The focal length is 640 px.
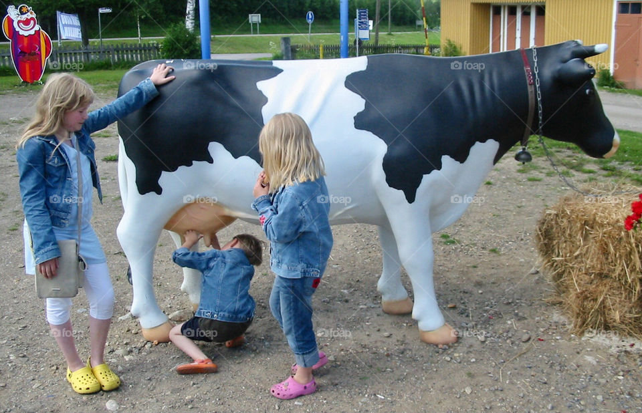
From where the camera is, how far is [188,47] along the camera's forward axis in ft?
65.0

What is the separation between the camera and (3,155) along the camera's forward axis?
8.52 m

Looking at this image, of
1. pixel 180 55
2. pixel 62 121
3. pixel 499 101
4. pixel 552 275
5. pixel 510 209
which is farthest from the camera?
pixel 180 55

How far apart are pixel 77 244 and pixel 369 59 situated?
1.90 m

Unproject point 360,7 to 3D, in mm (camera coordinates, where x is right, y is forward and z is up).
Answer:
(2169, 35219, 11066)

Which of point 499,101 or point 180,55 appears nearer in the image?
point 499,101

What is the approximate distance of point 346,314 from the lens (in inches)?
166

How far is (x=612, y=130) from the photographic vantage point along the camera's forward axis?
3777 millimetres

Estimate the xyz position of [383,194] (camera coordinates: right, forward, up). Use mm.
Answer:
(346, 3518, 65)

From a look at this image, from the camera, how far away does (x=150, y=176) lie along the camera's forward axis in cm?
357

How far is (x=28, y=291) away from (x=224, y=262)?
189 cm

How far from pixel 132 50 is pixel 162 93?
19.6m

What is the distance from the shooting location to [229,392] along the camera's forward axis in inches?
129

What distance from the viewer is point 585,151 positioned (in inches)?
153

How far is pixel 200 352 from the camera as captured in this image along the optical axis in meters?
3.54

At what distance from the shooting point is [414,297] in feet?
12.2

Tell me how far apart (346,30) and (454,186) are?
7221mm

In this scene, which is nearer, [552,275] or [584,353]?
[584,353]

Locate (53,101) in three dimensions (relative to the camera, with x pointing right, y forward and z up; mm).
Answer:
(-1253, 2973, 493)

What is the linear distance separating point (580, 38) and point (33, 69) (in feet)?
42.9

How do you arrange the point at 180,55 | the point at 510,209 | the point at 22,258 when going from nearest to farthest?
the point at 22,258 → the point at 510,209 → the point at 180,55

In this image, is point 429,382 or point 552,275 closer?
point 429,382

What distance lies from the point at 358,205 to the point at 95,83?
46.7 feet
